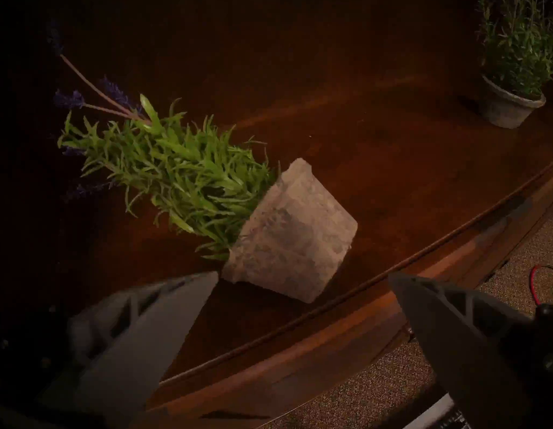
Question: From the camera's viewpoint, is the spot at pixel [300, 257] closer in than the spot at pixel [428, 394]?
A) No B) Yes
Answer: B) Yes

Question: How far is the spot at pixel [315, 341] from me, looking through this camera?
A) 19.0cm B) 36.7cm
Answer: A) 19.0cm

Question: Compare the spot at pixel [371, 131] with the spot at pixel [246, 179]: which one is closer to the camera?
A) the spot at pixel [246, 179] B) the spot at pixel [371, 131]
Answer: A) the spot at pixel [246, 179]

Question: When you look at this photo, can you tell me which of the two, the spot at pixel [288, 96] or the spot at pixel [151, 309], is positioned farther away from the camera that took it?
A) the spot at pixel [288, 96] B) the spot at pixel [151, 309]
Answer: A) the spot at pixel [288, 96]

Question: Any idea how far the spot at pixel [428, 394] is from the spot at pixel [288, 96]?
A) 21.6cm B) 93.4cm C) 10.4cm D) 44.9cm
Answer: B) 93.4cm

